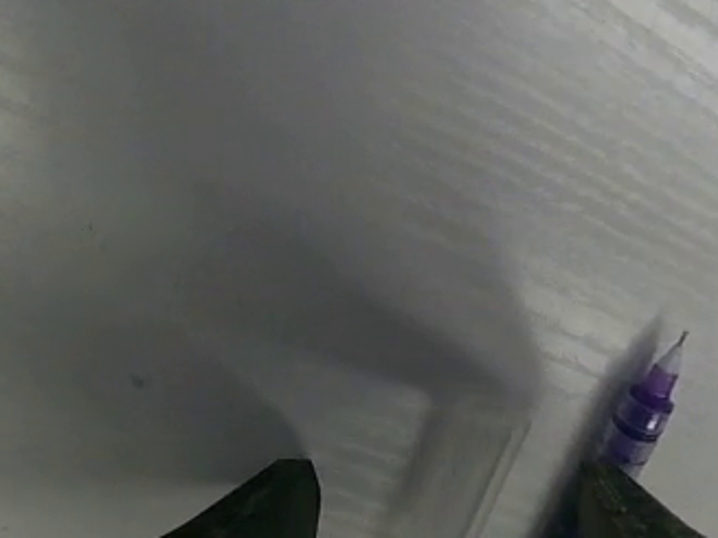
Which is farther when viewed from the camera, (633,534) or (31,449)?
(31,449)

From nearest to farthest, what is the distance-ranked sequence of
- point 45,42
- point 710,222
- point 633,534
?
point 633,534, point 45,42, point 710,222

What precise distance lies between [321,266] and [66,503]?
60 mm

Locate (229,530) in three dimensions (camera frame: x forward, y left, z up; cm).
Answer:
(10.7, 1.6, -3.3)

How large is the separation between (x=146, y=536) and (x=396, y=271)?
0.066 metres

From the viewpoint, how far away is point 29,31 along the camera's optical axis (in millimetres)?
118

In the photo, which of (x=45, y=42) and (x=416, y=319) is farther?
(x=416, y=319)

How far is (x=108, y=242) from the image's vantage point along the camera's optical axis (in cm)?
13.0

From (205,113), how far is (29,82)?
2.2 cm

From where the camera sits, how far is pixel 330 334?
14.1 cm

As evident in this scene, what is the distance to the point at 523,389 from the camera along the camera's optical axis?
15.1cm

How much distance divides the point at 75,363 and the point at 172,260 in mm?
23

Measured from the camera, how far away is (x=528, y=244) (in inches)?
5.48

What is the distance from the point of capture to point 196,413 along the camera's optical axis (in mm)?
144

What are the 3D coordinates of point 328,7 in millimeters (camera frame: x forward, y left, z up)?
(121, 4, 34)

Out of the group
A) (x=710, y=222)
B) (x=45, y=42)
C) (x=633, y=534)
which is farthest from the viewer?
(x=710, y=222)

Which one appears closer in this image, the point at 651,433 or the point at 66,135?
the point at 66,135

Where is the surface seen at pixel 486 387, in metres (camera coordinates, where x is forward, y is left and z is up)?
(0.150, -0.022, -0.021)

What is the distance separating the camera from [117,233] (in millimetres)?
130

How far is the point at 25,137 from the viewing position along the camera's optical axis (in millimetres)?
123

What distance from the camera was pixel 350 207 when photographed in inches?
5.23

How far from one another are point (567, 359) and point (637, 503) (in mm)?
35
